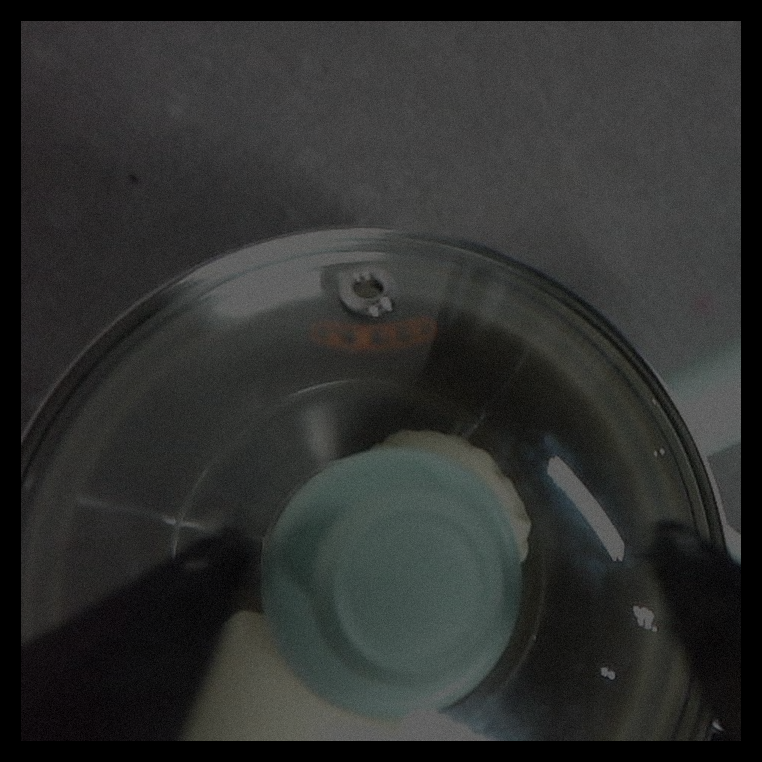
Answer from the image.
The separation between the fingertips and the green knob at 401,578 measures 2 cm.
